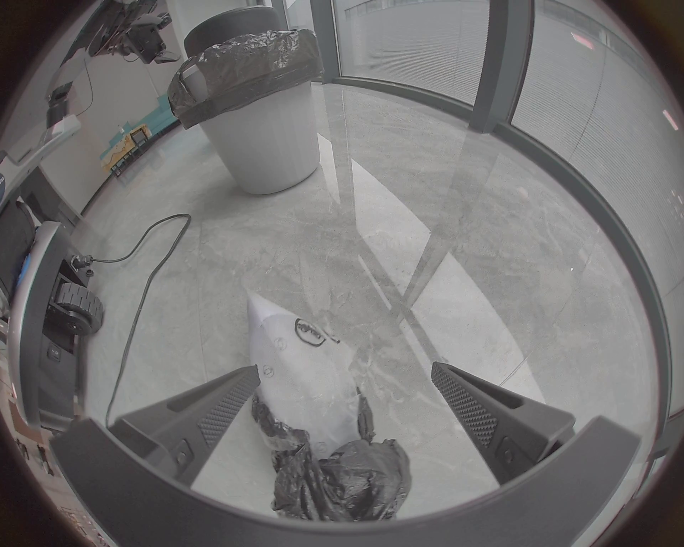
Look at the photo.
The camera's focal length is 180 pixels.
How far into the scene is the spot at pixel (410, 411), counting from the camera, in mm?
143 millimetres from the camera.
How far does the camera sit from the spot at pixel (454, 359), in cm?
That's 16.0 centimetres.
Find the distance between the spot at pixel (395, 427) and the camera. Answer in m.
The depth is 0.137 metres.
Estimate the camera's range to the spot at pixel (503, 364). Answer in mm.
146 millimetres.
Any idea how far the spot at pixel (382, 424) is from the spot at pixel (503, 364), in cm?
They're about 14.2 centimetres apart.
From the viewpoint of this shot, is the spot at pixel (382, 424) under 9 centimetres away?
Nope
